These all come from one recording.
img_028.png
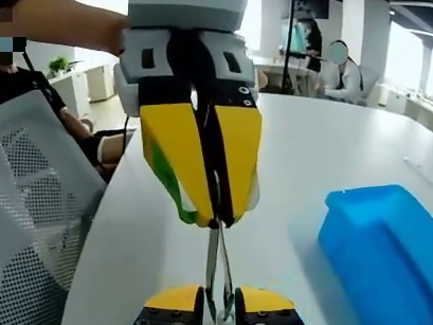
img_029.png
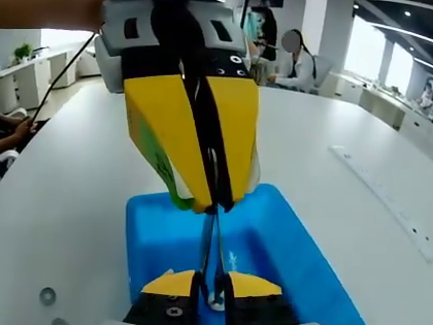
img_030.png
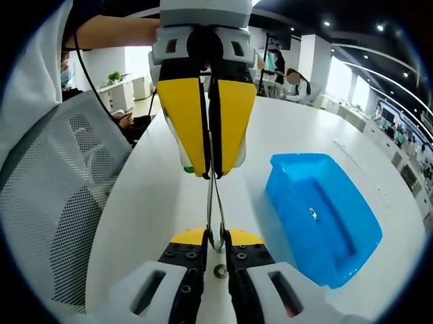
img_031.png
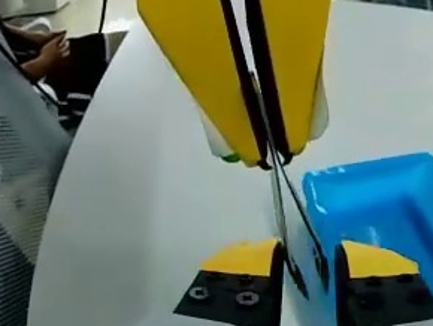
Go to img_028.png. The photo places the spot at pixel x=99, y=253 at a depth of 7.0 in.
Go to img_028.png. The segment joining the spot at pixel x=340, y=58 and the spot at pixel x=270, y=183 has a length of 84.3 in.
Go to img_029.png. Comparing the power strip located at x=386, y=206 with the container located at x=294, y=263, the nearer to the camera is the container.
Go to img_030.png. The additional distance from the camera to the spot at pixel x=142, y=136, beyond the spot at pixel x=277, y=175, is 5.6 in.
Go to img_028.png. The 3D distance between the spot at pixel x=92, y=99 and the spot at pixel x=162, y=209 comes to 162.4 in.
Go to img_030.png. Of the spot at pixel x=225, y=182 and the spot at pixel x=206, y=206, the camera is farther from the spot at pixel x=225, y=182.
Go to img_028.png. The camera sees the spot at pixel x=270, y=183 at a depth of 11.1 in.
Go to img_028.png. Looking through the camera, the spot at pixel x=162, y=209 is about 9.3 in away.
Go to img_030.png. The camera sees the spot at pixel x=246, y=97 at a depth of 2.6 in.
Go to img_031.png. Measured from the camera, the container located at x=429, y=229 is 8.9 in away.
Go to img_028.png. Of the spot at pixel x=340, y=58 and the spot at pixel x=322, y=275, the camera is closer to the spot at pixel x=322, y=275.
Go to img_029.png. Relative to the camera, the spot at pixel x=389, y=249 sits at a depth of 7.5 in.
